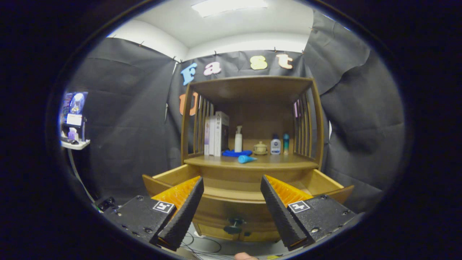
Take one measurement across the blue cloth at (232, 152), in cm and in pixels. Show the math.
True span ≈ 15.8 cm
Edge pixels: (222, 152), (251, 154)
Apparent span = √((251 - 222)² + (154 - 152)²) = 29 px
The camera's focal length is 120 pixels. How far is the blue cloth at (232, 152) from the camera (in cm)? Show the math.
Distance from the camera = focal length × true span / apparent span = 120 × 15.8 / 29 = 65.4 cm
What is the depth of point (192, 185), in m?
0.118
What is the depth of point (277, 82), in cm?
42.7
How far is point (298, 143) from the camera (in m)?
0.590
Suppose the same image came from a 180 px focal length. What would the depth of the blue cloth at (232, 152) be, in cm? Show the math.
Distance from the camera = focal length × true span / apparent span = 180 × 15.8 / 29 = 98.1 cm
